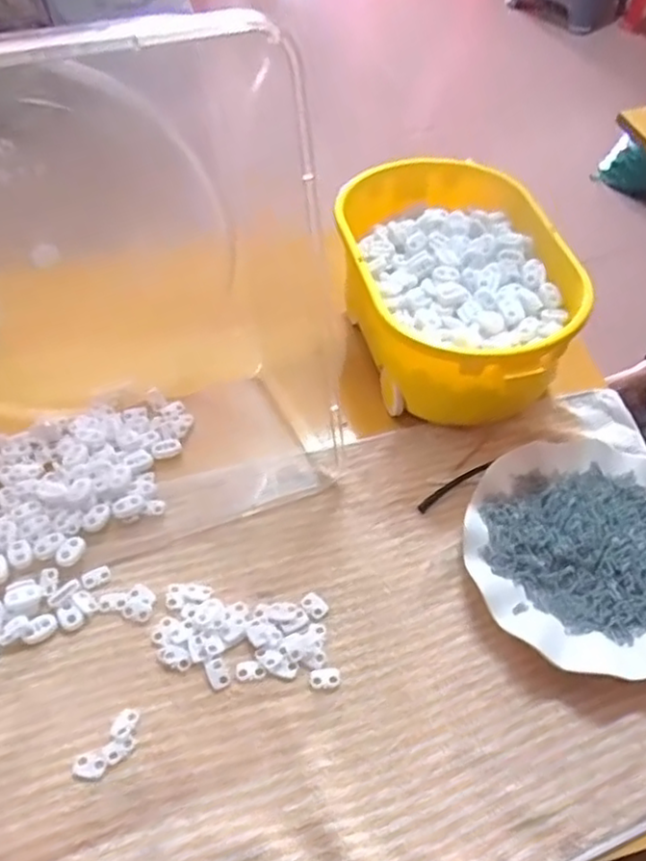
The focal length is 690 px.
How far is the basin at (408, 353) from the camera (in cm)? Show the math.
Edges: (460, 159), (460, 427)
True size ≈ 22.3 cm
Size in pixels = 427 - 159 = 268 px
Distance = focal length * true size / size in pixels = 690 * 22.3 / 268 = 57.4 cm
